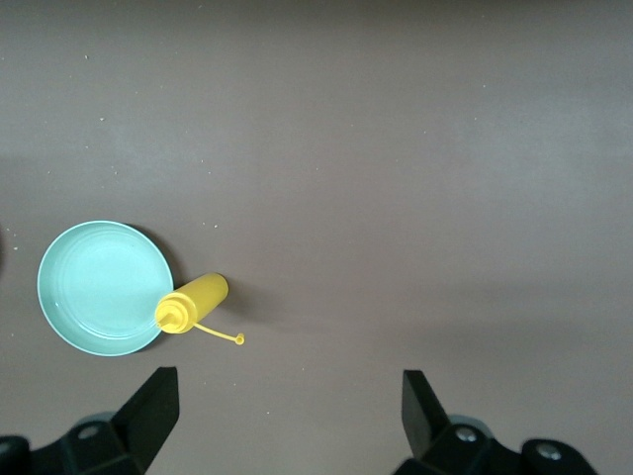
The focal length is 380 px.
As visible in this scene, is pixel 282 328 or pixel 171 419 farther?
pixel 282 328

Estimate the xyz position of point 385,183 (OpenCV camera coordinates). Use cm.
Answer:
(9.4, -7.9, 54.3)

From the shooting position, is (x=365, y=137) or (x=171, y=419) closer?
(x=171, y=419)

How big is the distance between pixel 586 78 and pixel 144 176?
2.084 feet

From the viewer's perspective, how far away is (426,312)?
55.8 cm

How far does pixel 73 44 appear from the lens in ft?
1.768

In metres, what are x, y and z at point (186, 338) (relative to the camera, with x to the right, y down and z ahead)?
(-0.199, 0.150, 0.574)

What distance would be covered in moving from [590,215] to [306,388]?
1.584 feet

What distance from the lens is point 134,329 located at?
0.564 metres

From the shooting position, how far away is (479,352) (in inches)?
22.12

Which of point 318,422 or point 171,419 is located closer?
point 171,419

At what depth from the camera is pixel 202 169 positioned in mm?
549

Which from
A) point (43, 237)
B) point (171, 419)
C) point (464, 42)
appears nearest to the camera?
point (171, 419)

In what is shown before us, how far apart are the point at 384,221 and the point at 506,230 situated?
17.6 cm

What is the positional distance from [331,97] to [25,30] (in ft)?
1.460

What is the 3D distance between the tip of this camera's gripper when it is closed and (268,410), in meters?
0.467

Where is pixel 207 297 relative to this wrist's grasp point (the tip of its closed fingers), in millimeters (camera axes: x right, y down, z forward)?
(-127, 12, 307)

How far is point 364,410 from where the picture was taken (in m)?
0.575

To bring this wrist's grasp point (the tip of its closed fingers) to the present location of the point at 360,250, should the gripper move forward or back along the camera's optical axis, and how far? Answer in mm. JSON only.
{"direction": "forward", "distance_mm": 389}

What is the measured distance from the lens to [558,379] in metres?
0.562

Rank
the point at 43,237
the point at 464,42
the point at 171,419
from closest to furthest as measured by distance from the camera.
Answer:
the point at 171,419
the point at 464,42
the point at 43,237

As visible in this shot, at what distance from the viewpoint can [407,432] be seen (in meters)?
0.140

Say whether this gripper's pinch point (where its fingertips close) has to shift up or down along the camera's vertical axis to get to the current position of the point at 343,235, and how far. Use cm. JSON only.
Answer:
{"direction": "up", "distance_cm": 6.6}

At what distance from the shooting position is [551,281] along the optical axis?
0.549m

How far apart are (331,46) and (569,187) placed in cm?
38.8

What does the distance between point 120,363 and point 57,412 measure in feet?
0.429

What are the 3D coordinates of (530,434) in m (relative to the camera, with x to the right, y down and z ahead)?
(0.319, 0.295, 0.571)
